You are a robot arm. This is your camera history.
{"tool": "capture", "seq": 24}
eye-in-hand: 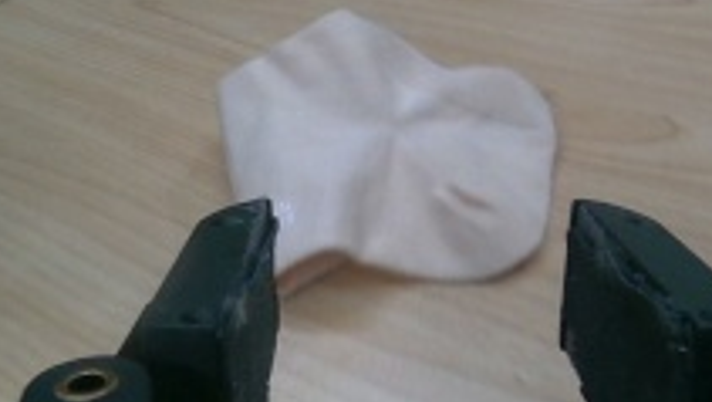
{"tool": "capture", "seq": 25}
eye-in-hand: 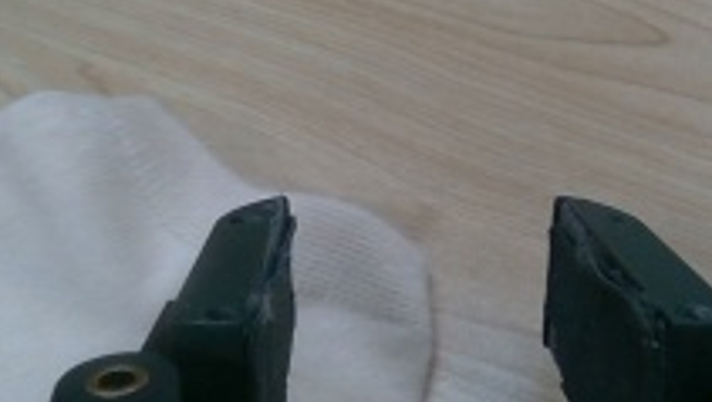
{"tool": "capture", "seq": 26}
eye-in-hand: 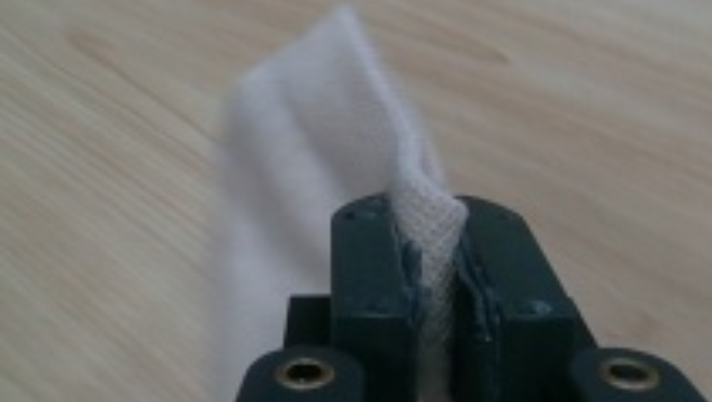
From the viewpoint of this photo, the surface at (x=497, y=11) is 23.3 cm away.
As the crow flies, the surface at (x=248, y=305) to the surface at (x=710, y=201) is 12.0 cm.
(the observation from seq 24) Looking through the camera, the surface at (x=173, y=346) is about 7.3 cm away.
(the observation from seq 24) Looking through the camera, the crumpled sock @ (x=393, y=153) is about 21.3 cm away.
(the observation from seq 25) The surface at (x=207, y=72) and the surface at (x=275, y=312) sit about 10.3 cm from each other.
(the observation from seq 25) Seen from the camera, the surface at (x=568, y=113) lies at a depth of 15.0 cm.
